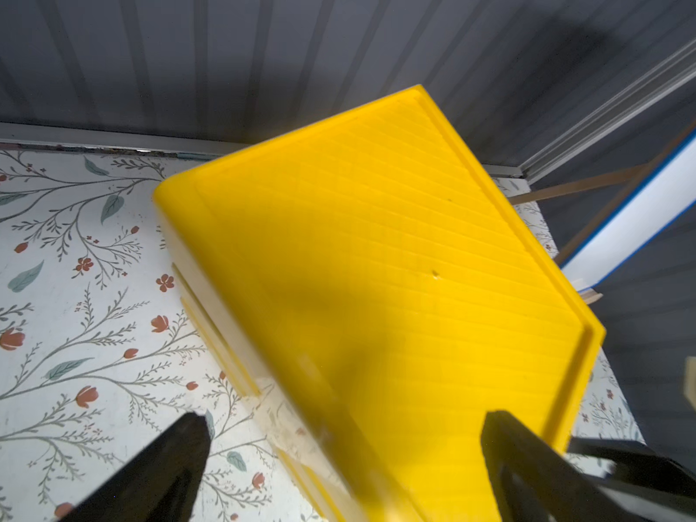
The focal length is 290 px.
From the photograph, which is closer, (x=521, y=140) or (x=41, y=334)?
(x=41, y=334)

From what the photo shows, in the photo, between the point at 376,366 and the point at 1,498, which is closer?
the point at 376,366

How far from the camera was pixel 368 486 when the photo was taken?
0.10 metres

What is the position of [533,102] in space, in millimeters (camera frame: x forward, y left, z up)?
(501, -312, 251)

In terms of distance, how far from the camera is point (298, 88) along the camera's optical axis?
360mm

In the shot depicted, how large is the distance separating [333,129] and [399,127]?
0.05 metres

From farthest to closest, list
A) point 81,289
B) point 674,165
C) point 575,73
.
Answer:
1. point 575,73
2. point 81,289
3. point 674,165

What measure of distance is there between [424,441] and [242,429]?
0.748 ft

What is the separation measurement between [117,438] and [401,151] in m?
0.31

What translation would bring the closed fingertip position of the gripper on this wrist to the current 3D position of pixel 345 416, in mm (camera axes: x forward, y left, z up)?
(13, -1, -3)

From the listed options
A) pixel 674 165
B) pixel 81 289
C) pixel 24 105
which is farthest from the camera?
pixel 24 105

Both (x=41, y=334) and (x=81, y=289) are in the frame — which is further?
(x=81, y=289)

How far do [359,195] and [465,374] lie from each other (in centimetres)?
9.7

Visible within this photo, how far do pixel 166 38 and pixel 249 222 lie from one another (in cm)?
27.0

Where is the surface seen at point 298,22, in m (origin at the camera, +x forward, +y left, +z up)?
(0.292, 0.050, 0.224)

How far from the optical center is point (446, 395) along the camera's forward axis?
0.13 metres

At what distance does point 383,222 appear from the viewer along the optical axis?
0.501ft

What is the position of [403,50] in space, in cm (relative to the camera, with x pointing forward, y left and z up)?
(35.0, -6.5, 23.5)

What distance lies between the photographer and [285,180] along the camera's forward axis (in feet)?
0.46

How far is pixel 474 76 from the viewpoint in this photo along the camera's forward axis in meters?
0.42

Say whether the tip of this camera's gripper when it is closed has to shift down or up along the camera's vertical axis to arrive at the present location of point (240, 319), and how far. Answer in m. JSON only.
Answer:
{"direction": "up", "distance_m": 0.029}

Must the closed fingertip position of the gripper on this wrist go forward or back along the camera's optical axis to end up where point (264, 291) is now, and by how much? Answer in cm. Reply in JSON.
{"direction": "forward", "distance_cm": 1.9}

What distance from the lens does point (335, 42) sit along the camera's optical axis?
0.32 m

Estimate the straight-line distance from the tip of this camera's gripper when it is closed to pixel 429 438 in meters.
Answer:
0.05

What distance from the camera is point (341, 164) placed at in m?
0.16

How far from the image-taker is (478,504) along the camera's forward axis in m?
0.12

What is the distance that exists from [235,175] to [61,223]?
270 mm
